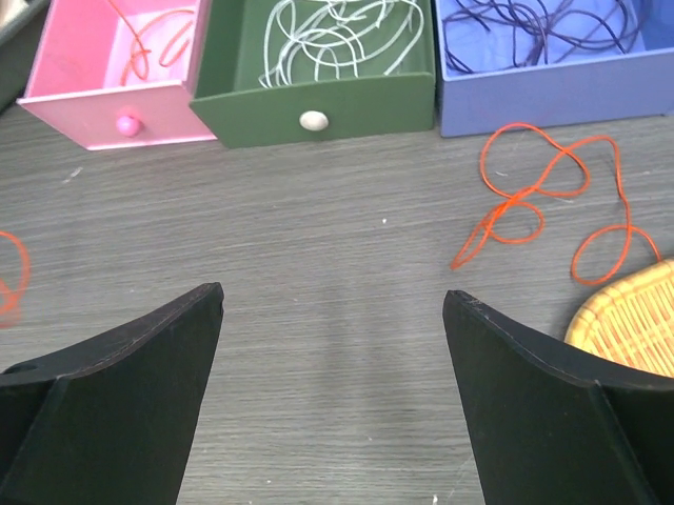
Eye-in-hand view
Question: Left or right: which way must the jaws travel to line up with the white knob at x=314, y=121?
Answer: Left

Question: Left or right: which way must the jaws travel to line up with the pink box at x=78, y=65?
Answer: Left

Question: Left or right: which way must the jaws travel to line up with the woven plate at x=623, y=325?
Answer: Right

Question: Left or right: which way must the jaws travel to line up with the green box at x=249, y=115?
Answer: Left

Question: Left or right: which way must the jaws travel to line up with the blue box at x=612, y=84?
Answer: Right

Question: Left or right: which way must the jaws travel to line up with the round pink knob at x=130, y=125?
Answer: Left

